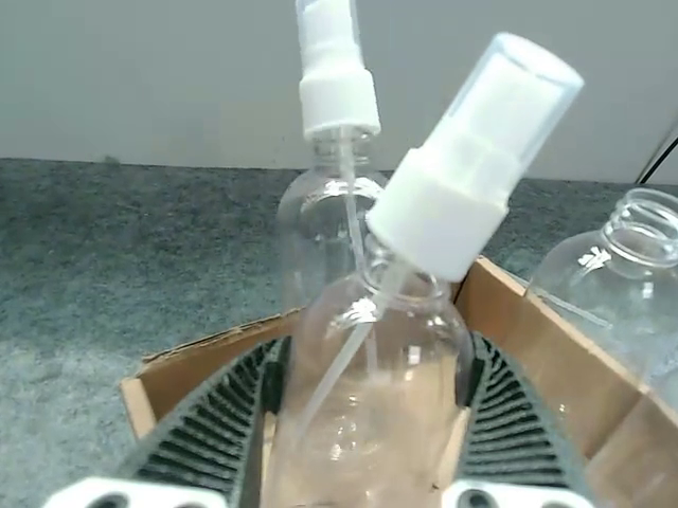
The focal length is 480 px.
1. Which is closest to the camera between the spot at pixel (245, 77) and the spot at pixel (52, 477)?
the spot at pixel (52, 477)
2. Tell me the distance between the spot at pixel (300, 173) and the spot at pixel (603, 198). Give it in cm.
23.8 cm
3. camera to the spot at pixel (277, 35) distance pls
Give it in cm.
29.1 cm
